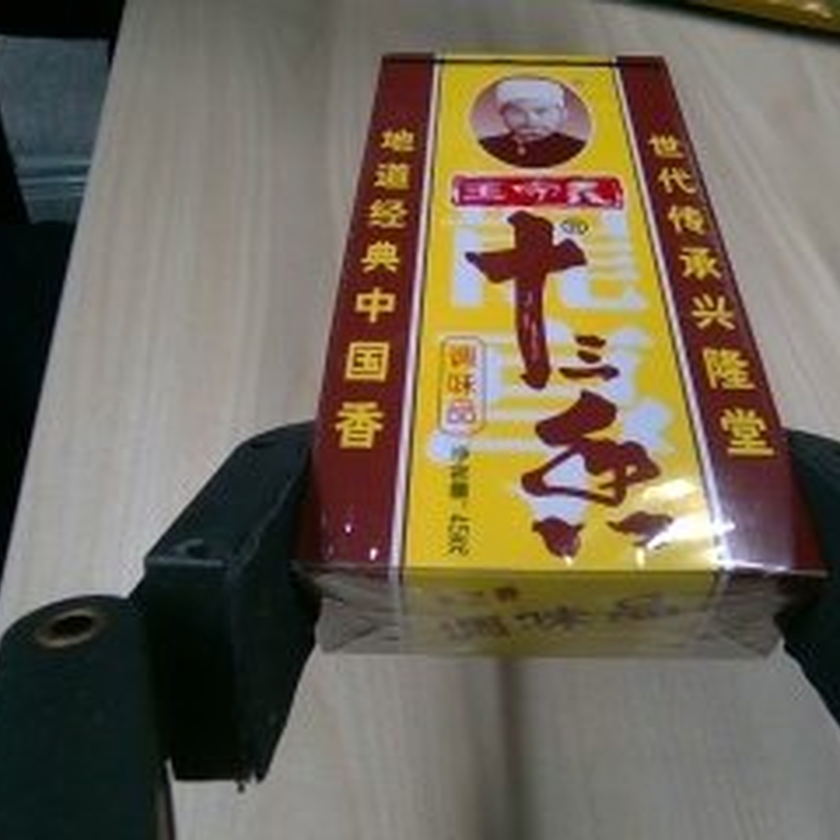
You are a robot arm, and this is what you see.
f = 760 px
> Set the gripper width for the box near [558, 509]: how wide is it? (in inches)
I'd say 1.9 in.
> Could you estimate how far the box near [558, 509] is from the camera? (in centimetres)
That's 7.4 cm.
